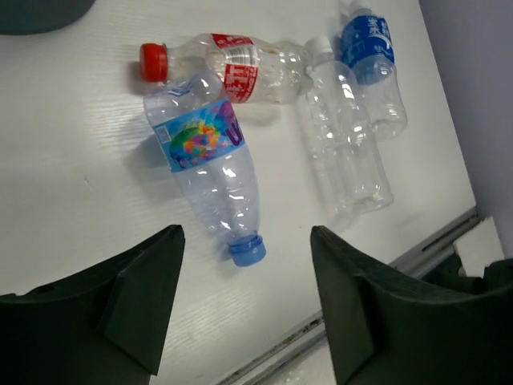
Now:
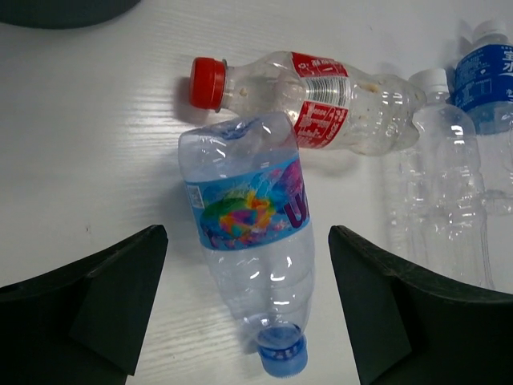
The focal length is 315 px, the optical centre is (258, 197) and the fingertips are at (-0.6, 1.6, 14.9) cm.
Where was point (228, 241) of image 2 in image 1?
[192, 159]
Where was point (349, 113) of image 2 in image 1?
[259, 70]
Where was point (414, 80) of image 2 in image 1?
[307, 46]
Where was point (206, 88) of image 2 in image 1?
[154, 65]
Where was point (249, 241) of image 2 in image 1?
[206, 157]
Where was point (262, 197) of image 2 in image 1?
[209, 125]
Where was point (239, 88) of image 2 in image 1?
[178, 63]
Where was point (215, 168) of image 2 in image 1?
[174, 111]
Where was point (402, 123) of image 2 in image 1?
[299, 74]
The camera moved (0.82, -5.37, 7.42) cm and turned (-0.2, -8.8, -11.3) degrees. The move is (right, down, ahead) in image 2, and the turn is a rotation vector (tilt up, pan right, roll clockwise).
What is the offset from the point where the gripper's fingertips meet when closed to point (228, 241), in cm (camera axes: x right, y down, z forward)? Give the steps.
Match in image 1: (192, 159)
Lens distortion: small
Corrected for the turn = (192, 159) rotated by (0.2, 8.8, 11.3) degrees = (250, 151)
Disparity in y = 151 - 241 = -90 px
Pixels from centre = 151 - 197 = -46 px
Depth = (focal length × move down - pixels from centre × move ahead) / disparity = (315 × (-5.37) - (-46) × 7.42) / (-90) = (-1691.55 - (-341.32)) / (-90) = -1350.23 / (-90) = 15.0 cm
Right of the camera = (x - centre x) × depth / focal length = (228 - 258) × 15.0 / 315 = -1.4 cm
Down from the camera = (y - centre y) × depth / focal length = (241 - 197) × 15.0 / 315 = 2.1 cm
Offset = (right, down, depth) - fingertips = (-1.4, 2.1, 15.0) - (-0.6, 1.6, 14.9) = (-0.8, 0.5, 0.1) cm
Is that point where the fingertips would close? yes
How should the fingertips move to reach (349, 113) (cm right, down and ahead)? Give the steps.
Match in image 1: (259, 70)
Lens distortion: small
Corrected for the turn = (259, 70) rotated by (0.2, 8.8, 11.3) degrees = (333, 74)
Disparity in y = 74 - 113 = -39 px
Pixels from centre = 74 - 197 = -123 px
Depth = (focal length × move down - pixels from centre × move ahead) / disparity = (315 × (-5.37) - (-123) × 7.42) / (-39) = (-1691.55 - (-912.66)) / (-39) = -778.89 / (-39) = 20.0 cm
Right of the camera = (x - centre x) × depth / focal length = (349 - 258) × 20.0 / 315 = 5.8 cm
Down from the camera = (y - centre y) × depth / focal length = (113 - 197) × 20.0 / 315 = -5.3 cm
Offset = (right, down, depth) - fingertips = (5.8, -5.3, 20.0) - (-0.6, 1.6, 14.9) = (6.4, -6.9, 5.1) cm
Is that point where the fingertips would close? no
